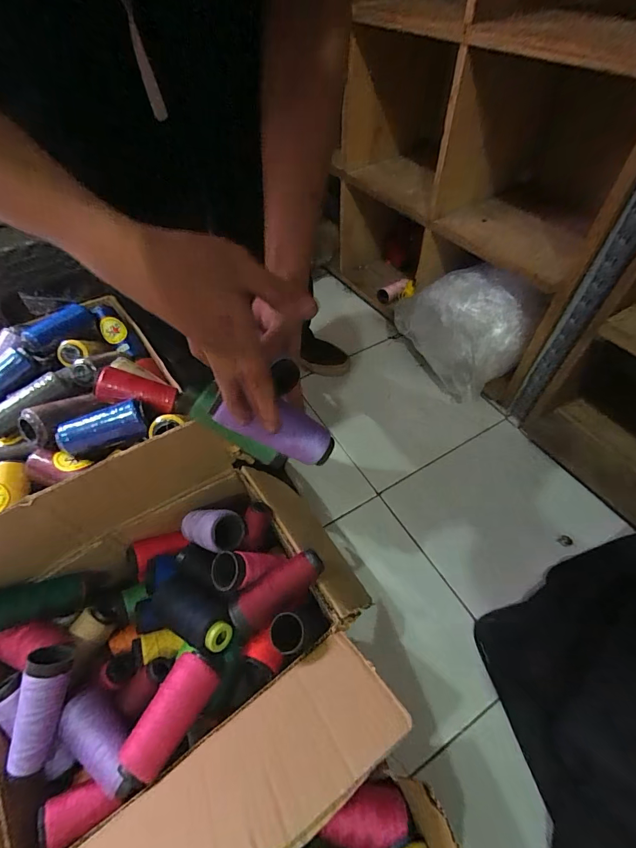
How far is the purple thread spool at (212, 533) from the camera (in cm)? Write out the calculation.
Endpoints: (180, 531), (245, 531)
Real size ≈ 8.7 cm
Apparent size = 245 − 180 = 65 px
Focal length ≈ 390 px
Distance from the camera = focal length × real size ÷ apparent size = 390 × 8.7 ÷ 65 = 52.2 cm
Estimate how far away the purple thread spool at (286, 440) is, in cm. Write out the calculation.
Endpoints: (221, 401), (330, 454)
Real size ≈ 11.2 cm
Apparent size = √((330 − 221)² + (454 − 401)²) = 121 px
Distance from the camera = focal length × real size ÷ apparent size = 390 × 11.2 ÷ 121 = 36.1 cm
